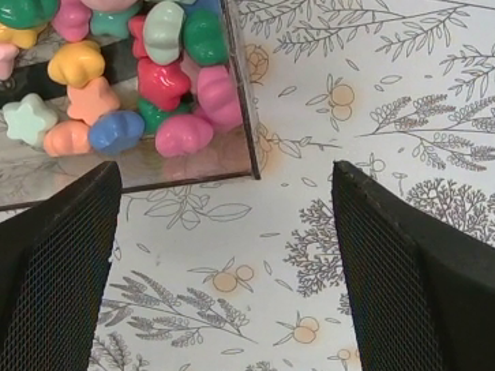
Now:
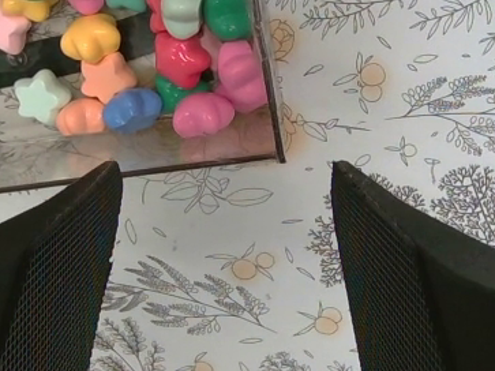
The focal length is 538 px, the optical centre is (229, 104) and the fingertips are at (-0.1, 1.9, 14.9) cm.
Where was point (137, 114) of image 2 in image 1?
[121, 135]
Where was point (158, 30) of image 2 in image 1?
[141, 56]
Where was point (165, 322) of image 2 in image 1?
[150, 335]
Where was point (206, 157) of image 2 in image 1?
[187, 175]
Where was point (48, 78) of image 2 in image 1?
[35, 102]
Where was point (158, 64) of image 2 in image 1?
[141, 88]
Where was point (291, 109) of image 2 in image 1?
[266, 128]
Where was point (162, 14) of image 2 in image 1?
[144, 41]
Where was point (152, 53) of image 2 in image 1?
[134, 77]
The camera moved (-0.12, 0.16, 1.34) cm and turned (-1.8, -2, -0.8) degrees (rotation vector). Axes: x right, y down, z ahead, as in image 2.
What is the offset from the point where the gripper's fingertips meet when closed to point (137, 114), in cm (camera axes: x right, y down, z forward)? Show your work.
Match in image 1: (121, 135)
Lens distortion: small
Without the rotation = (121, 135) rotated by (1.8, 2, 0.8) degrees = (140, 117)
Disparity in x = 140 - 137 = 3 px, too small to triangulate
Depth by eye ≈ 20.8 cm
Right of the camera = (x - centre x) × depth / focal length = (137 - 229) × 20.8 / 538 = -3.6 cm
Down from the camera = (y - centre y) × depth / focal length = (114 - 104) × 20.8 / 538 = 0.4 cm
From the fingertips = (right, down, depth) - fingertips = (-3.6, 0.4, 20.8) - (-0.1, 1.9, 14.9) = (-3.5, -1.5, 5.9) cm
Between the fingers? no
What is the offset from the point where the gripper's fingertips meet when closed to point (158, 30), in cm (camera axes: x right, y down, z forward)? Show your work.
Match in image 1: (141, 56)
Lens distortion: small
Without the rotation = (141, 56) rotated by (1.8, 2, 0.8) degrees = (161, 38)
Disparity in y = 38 - 30 = 8 px, too small to triangulate
Depth by eye ≈ 20.8 cm
Right of the camera = (x - centre x) × depth / focal length = (158 - 229) × 20.8 / 538 = -2.7 cm
Down from the camera = (y - centre y) × depth / focal length = (30 - 104) × 20.8 / 538 = -2.9 cm
From the fingertips = (right, down, depth) - fingertips = (-2.7, -2.9, 20.8) - (-0.1, 1.9, 14.9) = (-2.6, -4.8, 5.9) cm
Between the fingers? no
